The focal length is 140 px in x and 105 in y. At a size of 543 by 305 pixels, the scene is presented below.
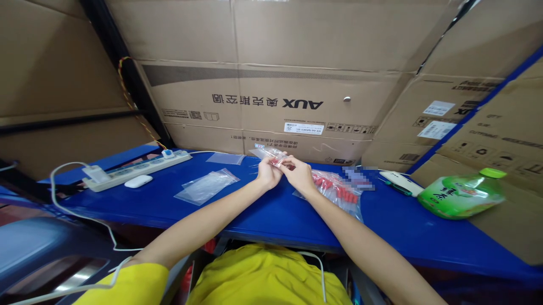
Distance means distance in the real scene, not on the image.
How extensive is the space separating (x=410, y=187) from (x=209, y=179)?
73.8 cm

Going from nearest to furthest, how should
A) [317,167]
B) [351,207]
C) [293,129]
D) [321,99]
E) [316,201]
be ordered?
[316,201] < [351,207] < [321,99] < [293,129] < [317,167]

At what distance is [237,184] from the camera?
45.9cm

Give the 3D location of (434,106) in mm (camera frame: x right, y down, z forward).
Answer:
(508, -201, 433)

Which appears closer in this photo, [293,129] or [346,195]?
[346,195]

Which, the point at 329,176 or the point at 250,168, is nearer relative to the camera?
the point at 329,176

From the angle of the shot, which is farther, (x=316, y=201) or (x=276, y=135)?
(x=276, y=135)

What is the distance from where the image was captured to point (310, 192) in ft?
1.11

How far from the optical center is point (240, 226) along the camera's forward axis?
0.32 m

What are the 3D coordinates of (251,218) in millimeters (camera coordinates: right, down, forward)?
(-58, 213, 334)

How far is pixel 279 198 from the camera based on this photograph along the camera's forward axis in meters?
0.40

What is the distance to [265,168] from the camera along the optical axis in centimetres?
38.5

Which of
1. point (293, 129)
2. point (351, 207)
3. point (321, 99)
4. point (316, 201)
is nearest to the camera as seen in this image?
point (316, 201)

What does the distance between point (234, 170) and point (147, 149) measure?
0.42m

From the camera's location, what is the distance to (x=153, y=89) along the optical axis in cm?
49.3

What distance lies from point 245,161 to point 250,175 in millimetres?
116

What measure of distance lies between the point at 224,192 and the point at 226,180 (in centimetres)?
5.5

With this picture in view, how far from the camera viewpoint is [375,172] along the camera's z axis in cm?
60.3

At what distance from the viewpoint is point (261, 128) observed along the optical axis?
0.54m

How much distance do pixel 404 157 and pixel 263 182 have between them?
628 millimetres

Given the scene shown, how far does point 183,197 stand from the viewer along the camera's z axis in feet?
1.28

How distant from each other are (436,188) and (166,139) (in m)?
1.04

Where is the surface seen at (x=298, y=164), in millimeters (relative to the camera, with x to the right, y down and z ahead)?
(66, 40, 378)
